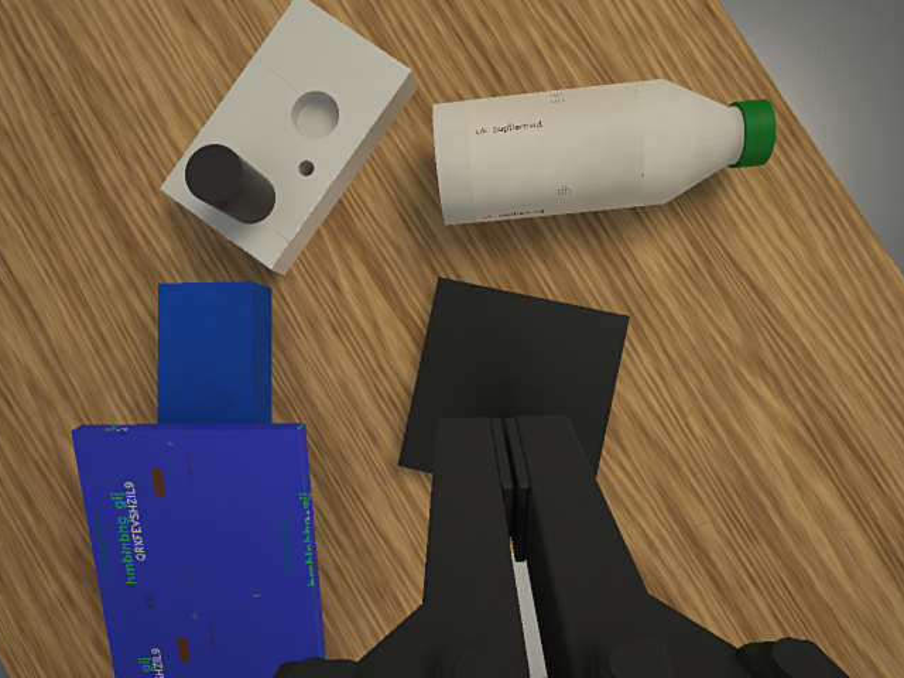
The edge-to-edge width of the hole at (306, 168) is 0.008 m.
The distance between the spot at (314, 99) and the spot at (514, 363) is 0.172 m.
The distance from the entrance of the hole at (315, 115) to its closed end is 0.010 m.
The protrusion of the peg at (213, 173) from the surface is 0.041 m.
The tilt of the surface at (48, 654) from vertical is 90°.
